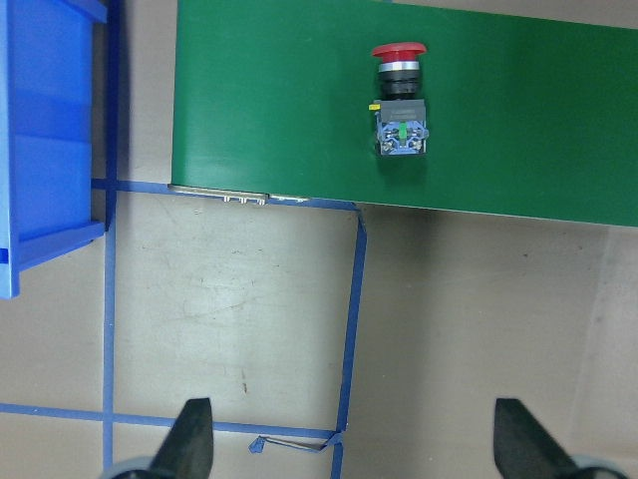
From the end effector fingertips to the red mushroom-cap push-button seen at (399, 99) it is 257 mm.
